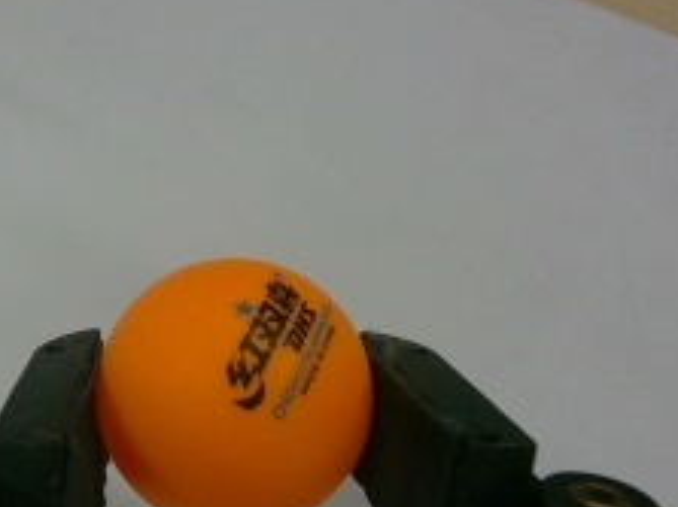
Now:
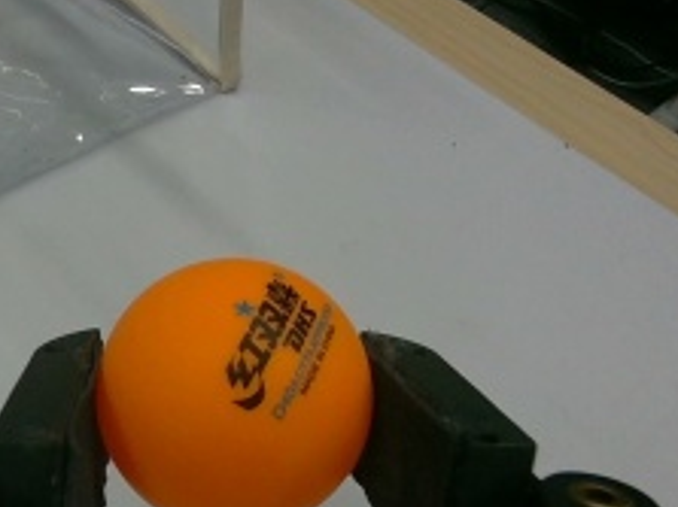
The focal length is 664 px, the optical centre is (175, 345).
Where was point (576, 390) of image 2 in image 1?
[337, 136]
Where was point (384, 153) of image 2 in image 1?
out of view
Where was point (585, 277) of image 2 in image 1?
[348, 27]
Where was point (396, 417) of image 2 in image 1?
on the gripper
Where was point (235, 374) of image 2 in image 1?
moved
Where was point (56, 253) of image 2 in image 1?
out of view
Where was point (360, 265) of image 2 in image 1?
[88, 55]
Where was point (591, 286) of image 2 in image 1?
[354, 35]
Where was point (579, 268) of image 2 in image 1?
[341, 20]
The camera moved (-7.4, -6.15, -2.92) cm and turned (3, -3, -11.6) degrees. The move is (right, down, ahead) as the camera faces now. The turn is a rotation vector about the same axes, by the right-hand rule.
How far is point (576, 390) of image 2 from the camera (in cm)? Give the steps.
Same point in image 1: (337, 136)
Lens distortion: small
With the camera's turn undone = (337, 136) rotated by (-3, 3, 11.6) degrees = (407, 211)
Disparity in y = 211 − 390 = -179 px
Pixels from centre = 211 − 345 = -134 px
Depth = (focal length × move down − pixels from centre × move ahead) ÷ disparity = (664 × (-6.15) − (-134) × (-2.92)) ÷ (-179) = (-4083.6 − 391.28) ÷ (-179) = -4474.88 ÷ (-179) = 25.0 cm
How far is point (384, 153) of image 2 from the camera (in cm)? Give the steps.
Same point in image 1: out of view, so can't triangulate
Estimated depth ≈ 30.8 cm
